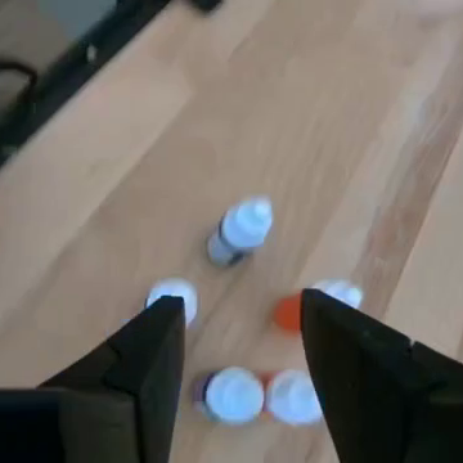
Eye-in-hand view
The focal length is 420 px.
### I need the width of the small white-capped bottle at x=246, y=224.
18 millimeters

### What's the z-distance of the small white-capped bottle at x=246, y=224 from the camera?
156 millimeters

